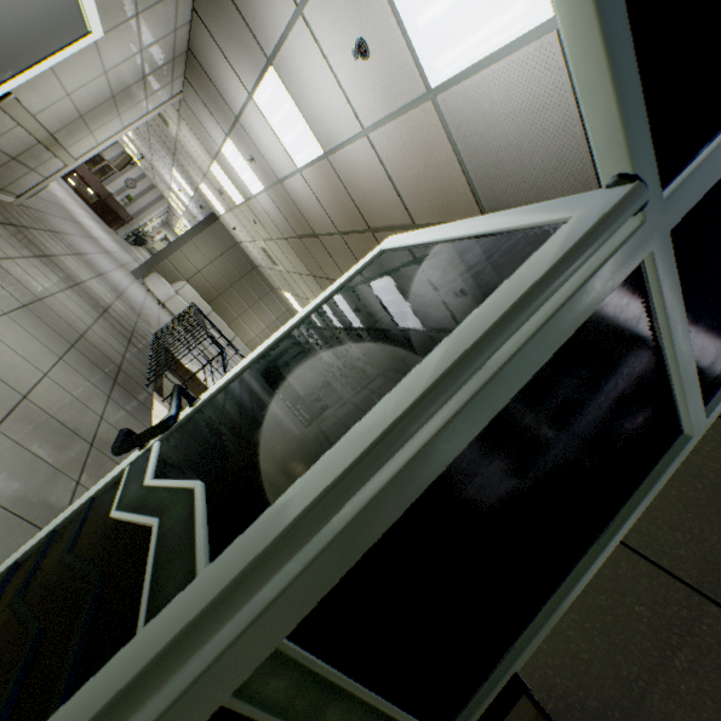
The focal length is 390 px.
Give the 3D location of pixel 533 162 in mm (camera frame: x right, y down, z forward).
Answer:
(1089, -1243, 2397)

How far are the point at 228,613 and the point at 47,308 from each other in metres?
4.62

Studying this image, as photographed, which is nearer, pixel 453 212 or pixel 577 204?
pixel 577 204

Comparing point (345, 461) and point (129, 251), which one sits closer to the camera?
point (345, 461)

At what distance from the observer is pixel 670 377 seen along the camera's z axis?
39.7 inches

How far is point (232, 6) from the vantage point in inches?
145

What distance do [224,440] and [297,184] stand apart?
5.39 m

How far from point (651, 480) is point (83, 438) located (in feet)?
10.3

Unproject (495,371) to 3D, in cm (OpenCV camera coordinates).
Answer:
(24, 2, 69)

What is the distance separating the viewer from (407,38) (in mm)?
2461

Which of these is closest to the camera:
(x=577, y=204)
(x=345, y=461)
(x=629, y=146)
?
(x=345, y=461)

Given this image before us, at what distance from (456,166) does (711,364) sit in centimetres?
237

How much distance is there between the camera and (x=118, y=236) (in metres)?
19.5

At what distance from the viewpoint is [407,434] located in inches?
23.8

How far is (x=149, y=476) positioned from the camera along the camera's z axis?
1.11m

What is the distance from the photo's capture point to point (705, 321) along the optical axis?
1.04 meters

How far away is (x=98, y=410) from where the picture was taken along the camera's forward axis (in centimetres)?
319

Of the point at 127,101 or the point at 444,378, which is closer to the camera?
the point at 444,378

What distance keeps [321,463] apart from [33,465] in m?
2.23

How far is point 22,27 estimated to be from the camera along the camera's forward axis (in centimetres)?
290

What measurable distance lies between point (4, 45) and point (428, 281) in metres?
4.16

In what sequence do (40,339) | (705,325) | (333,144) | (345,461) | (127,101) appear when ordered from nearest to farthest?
(345,461), (705,325), (40,339), (333,144), (127,101)

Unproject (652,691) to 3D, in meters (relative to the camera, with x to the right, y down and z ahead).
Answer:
(0.62, 0.70, 0.84)
